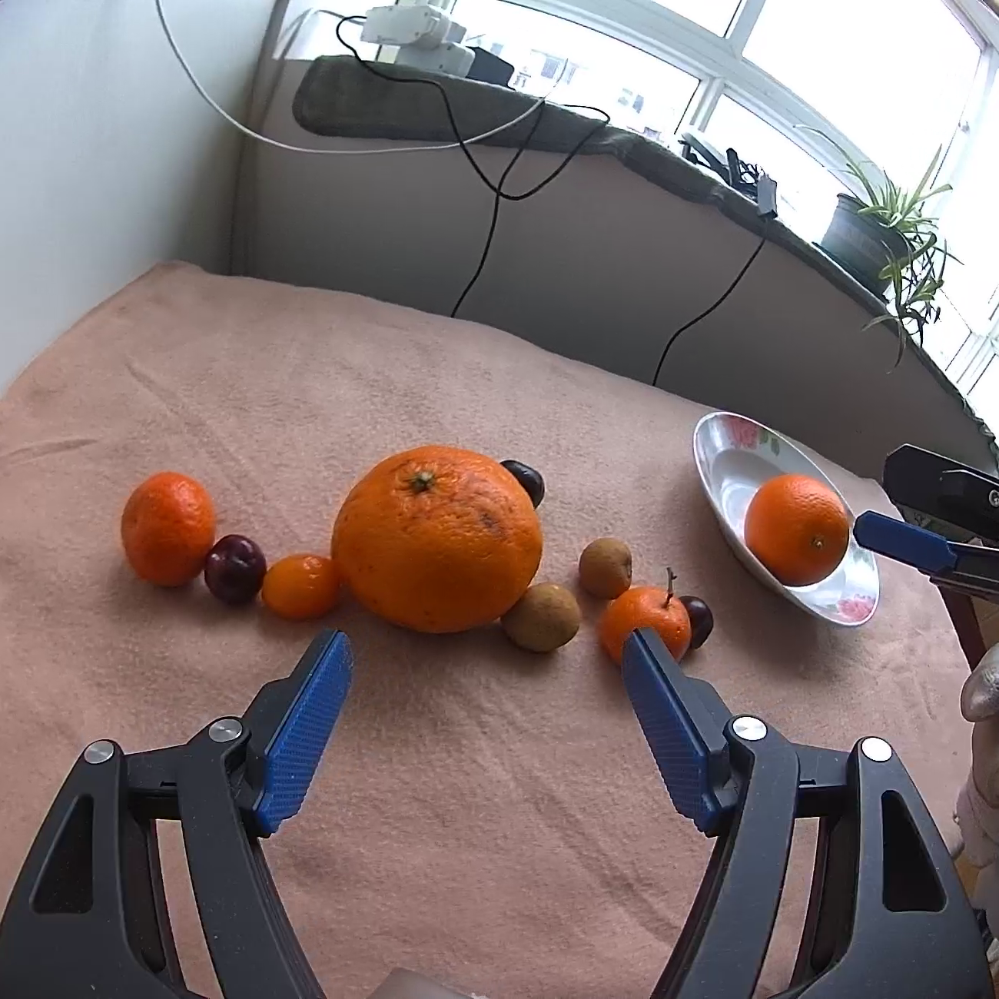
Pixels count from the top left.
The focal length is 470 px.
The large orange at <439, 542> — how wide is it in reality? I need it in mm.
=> 68
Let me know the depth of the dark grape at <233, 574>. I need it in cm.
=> 14.6
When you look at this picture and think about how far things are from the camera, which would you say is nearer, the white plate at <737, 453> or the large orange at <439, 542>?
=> large orange
